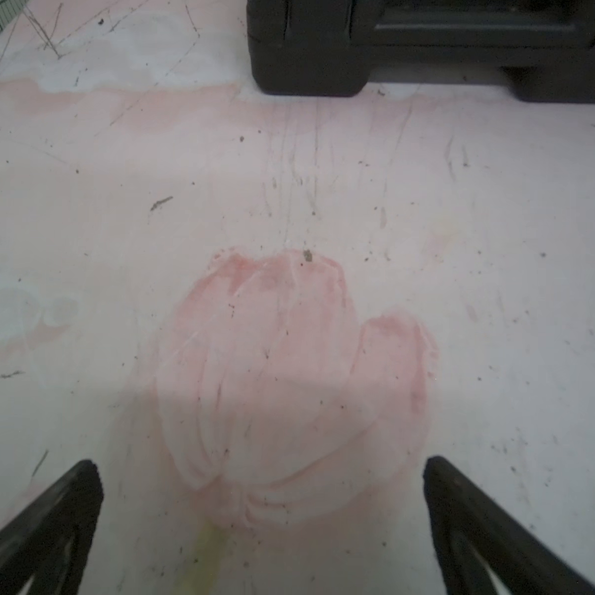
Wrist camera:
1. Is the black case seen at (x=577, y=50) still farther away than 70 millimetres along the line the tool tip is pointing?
yes
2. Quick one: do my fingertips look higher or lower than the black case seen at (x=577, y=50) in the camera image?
The fingertips are lower in the camera image.
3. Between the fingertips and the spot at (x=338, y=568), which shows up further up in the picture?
In the picture, the fingertips appear further up.
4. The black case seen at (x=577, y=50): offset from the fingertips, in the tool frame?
The gripper should go 16.5 centimetres to the right, 11.5 centimetres up and 14.6 centimetres forward.
